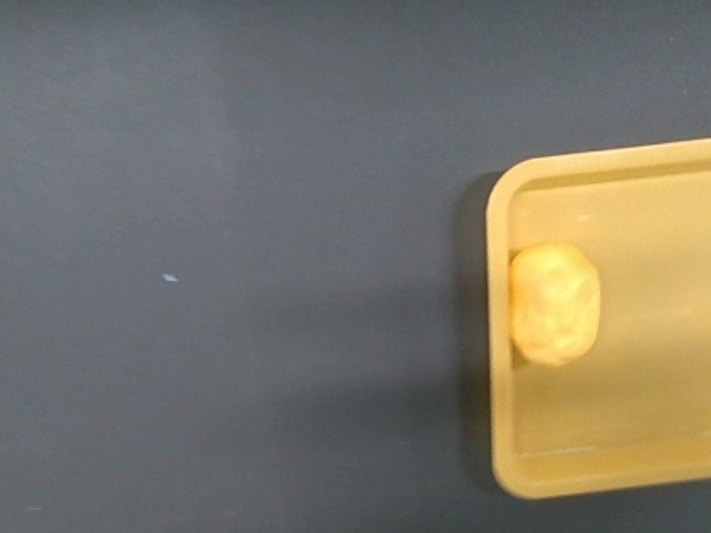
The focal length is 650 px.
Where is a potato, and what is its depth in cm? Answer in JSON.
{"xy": [553, 276], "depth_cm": 46.1}
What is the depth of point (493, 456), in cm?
51.2
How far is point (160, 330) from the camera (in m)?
0.506
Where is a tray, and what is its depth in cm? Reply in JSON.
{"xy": [688, 390], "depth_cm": 52.7}
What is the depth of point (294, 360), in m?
0.515
